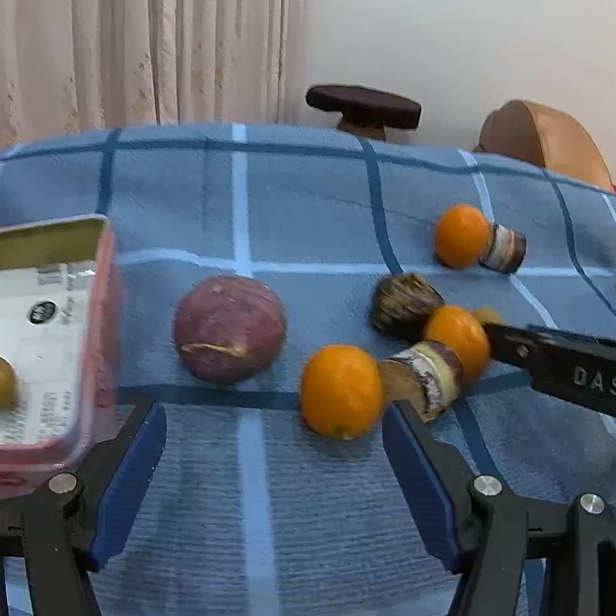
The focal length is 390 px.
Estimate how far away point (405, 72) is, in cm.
202.5
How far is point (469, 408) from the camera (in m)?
0.177
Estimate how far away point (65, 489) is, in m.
0.068
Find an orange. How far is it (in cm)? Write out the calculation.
Position in the image: (340, 383)
Opposite edges: (342, 345), (342, 438)
Size in pixels = 438 − 345 = 93 px
Actual size ≈ 3.9 cm
Depth = focal length × actual size / size in pixels = 390 × 3.9 / 93 = 16.4 cm
